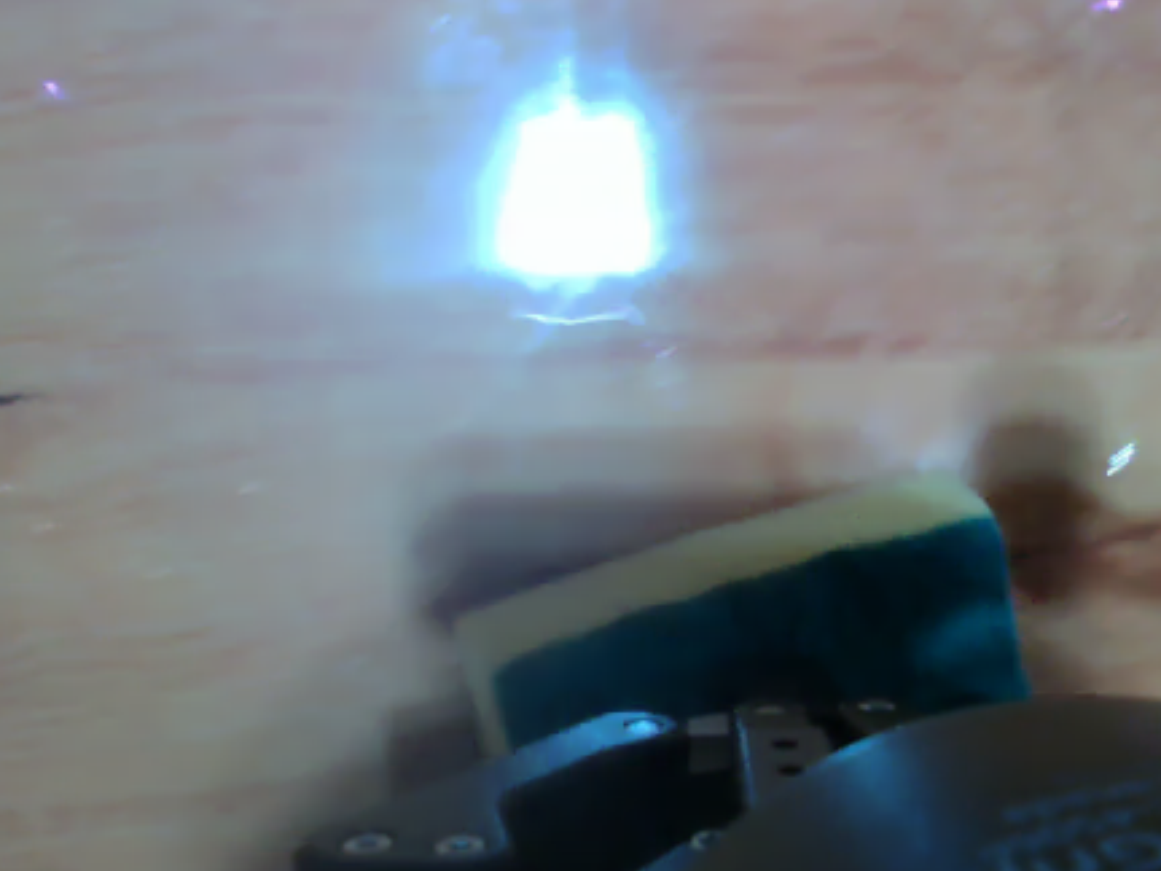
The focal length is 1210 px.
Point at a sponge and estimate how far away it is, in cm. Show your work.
Location: (837, 600)
Edges: (465, 668), (1009, 581)
Span in pixels = √((1009 - 465)² + (668 - 581)²) = 551 px
Physical span ≈ 9.4 cm
Depth = focal length × physical span / span in pixels = 1210 × 9.4 / 551 = 20.6 cm
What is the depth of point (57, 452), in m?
0.239
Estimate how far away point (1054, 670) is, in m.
0.251
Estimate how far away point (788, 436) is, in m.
0.246
